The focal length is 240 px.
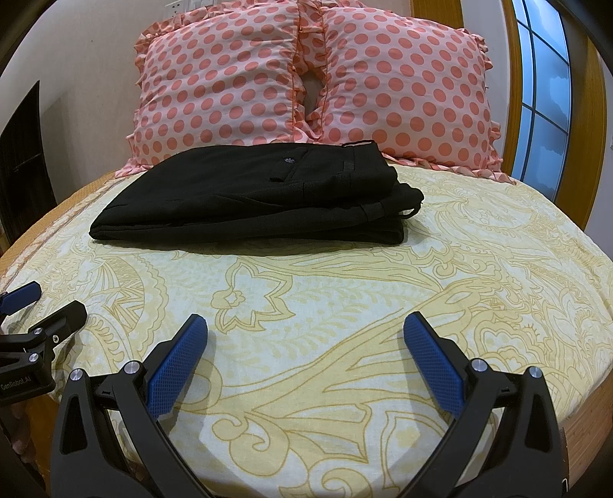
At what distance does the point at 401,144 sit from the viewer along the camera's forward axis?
1.261ft

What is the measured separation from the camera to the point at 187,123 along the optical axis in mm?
401

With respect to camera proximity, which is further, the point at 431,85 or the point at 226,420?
the point at 431,85

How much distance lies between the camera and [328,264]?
0.521 feet

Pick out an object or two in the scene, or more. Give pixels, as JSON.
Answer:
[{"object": "wood-framed window", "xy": [544, 96]}]

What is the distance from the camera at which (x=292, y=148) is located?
322 millimetres

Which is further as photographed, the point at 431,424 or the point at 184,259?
the point at 184,259

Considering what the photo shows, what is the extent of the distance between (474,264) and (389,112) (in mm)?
333

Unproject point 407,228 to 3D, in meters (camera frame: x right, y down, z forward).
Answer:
(0.089, -0.020, 0.196)

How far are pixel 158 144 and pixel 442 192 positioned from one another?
21.97 inches

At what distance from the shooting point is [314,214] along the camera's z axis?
160mm

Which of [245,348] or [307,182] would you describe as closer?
[245,348]

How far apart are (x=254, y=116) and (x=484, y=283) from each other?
17.78 inches

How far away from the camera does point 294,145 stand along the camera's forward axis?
331 millimetres

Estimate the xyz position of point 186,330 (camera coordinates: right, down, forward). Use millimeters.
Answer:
(-52, 34, 89)

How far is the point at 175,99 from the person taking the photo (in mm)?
383

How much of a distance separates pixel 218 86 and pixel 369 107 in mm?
305

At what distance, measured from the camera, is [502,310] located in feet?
0.369
